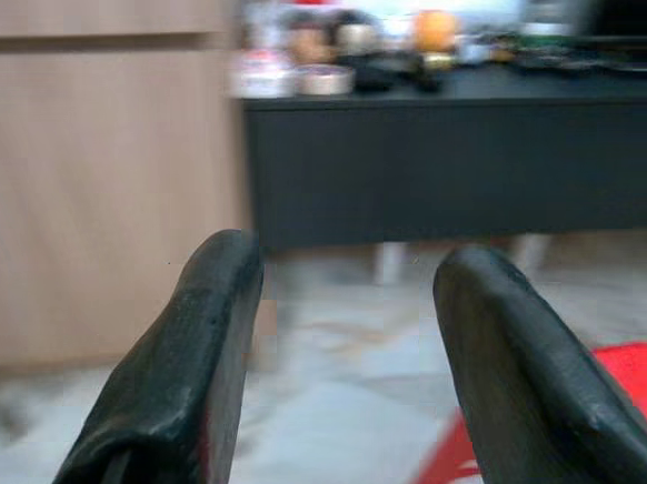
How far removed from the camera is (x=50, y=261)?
800 millimetres

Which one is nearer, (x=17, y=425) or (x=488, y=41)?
(x=17, y=425)

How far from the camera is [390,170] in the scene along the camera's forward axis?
0.973 meters

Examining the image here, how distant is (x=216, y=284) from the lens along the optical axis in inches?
2.99

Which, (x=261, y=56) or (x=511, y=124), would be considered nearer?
(x=261, y=56)

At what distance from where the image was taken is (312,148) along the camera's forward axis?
92.0 centimetres

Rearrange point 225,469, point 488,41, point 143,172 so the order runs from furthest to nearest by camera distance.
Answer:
point 488,41 → point 143,172 → point 225,469

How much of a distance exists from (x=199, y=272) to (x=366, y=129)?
871 mm

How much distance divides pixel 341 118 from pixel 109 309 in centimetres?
59.3

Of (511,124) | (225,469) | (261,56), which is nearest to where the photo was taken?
(225,469)

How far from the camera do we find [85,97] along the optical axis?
636 millimetres

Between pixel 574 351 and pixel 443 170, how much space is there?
0.968 meters

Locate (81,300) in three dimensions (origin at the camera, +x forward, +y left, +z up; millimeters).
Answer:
(854, 466, -113)

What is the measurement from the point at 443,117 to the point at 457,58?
0.265m

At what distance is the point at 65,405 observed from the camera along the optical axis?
36.09 inches

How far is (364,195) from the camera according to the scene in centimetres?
100.0

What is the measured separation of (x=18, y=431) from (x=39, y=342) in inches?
6.88

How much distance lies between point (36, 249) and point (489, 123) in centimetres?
90.6

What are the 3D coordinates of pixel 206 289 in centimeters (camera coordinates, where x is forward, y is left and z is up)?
(7.4, 1.9, -0.8)

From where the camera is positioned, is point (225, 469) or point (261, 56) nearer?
point (225, 469)

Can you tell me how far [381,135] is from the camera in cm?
92.5

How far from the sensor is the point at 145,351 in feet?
0.203

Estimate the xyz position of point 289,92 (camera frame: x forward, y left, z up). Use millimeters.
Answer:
(879, 66, 292)
